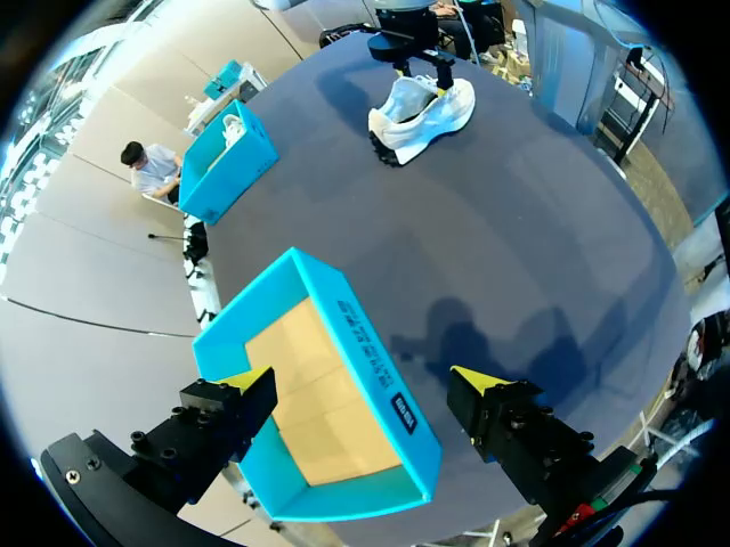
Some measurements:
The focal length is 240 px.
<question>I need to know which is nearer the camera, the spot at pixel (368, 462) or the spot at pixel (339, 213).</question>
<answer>the spot at pixel (368, 462)</answer>
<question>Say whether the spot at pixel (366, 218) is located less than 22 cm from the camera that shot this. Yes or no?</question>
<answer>no</answer>
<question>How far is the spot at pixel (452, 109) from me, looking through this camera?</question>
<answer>approx. 37.3 cm</answer>
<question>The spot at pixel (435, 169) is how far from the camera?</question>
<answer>approx. 41.6 cm</answer>
